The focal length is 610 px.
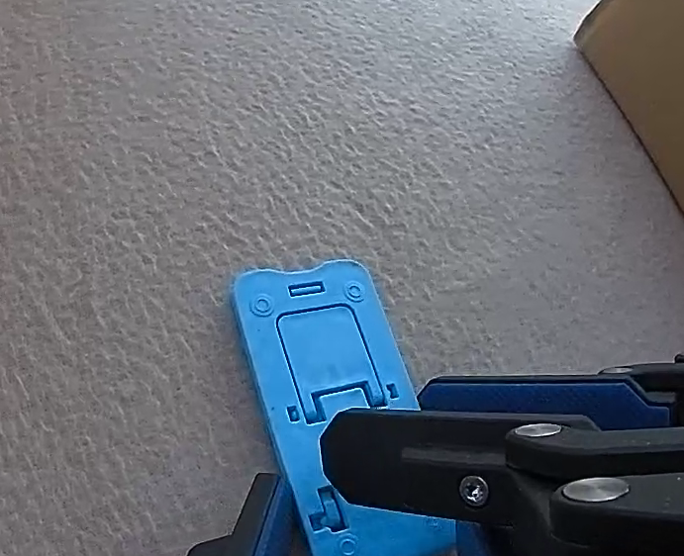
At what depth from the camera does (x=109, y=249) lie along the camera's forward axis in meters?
0.14

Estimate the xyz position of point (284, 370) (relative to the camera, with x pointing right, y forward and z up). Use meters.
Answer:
(-0.013, 0.135, -0.021)

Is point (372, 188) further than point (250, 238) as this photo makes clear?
Yes

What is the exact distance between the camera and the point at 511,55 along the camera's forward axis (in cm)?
23.6

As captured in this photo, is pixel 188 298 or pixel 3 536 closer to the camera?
pixel 3 536

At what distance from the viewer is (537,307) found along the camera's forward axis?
0.18 m

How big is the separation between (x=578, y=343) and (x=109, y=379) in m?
0.13

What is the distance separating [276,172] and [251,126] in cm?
1.8

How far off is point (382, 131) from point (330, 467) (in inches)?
4.51

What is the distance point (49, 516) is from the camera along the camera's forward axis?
109 millimetres

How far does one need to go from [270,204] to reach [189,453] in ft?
0.23

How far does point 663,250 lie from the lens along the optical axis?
0.694 ft

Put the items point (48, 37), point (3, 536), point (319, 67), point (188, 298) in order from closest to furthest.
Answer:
1. point (3, 536)
2. point (188, 298)
3. point (48, 37)
4. point (319, 67)

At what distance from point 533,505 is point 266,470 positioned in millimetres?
75

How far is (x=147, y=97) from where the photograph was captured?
0.548 feet

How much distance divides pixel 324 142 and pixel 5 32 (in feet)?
0.37

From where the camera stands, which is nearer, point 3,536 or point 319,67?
point 3,536

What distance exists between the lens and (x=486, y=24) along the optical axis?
242 mm

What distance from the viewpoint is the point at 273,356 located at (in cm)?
13.6

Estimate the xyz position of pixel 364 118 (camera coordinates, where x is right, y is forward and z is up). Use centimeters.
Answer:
(0.7, 18.9, 5.1)

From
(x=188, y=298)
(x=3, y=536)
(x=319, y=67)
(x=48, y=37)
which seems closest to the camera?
(x=3, y=536)

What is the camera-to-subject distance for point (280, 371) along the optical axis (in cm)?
13.4

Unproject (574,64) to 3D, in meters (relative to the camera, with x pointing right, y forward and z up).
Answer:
(0.104, 0.251, 0.099)
